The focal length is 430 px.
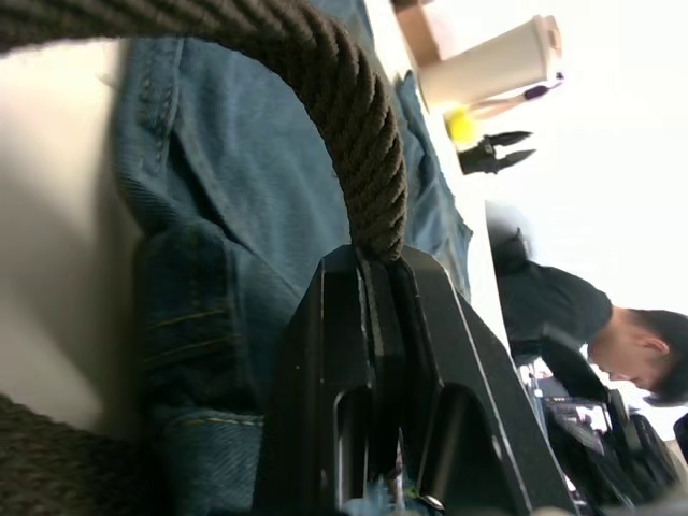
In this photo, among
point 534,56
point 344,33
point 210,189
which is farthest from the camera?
point 534,56

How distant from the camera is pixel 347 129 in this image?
2.84 inches

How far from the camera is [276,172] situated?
7.53 inches

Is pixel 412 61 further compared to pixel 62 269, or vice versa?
pixel 412 61

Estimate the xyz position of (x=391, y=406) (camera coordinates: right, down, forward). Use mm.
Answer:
(7, 22, 63)

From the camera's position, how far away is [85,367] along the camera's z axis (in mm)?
105

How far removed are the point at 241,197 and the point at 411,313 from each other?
0.11 m

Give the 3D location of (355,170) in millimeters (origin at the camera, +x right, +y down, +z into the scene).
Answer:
(2, -15, 77)

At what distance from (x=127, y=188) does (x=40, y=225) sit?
0.085ft

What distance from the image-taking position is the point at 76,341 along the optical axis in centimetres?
10.5

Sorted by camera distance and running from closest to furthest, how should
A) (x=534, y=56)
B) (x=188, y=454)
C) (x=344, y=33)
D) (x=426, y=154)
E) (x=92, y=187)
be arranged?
(x=344, y=33)
(x=188, y=454)
(x=92, y=187)
(x=426, y=154)
(x=534, y=56)

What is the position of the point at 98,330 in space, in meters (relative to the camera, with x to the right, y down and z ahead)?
(-0.064, 0.020, 0.111)

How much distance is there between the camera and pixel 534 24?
57.0 centimetres

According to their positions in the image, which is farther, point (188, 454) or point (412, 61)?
point (412, 61)

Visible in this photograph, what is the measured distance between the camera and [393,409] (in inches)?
2.48

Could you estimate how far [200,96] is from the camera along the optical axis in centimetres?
15.3

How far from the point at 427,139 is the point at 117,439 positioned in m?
0.41

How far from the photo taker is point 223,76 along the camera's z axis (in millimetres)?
168

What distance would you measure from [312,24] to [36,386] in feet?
0.32

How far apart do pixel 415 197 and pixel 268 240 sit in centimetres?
23.3

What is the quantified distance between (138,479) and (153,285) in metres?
0.05

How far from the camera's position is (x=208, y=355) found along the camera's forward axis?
0.11 meters

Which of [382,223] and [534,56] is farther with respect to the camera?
[534,56]
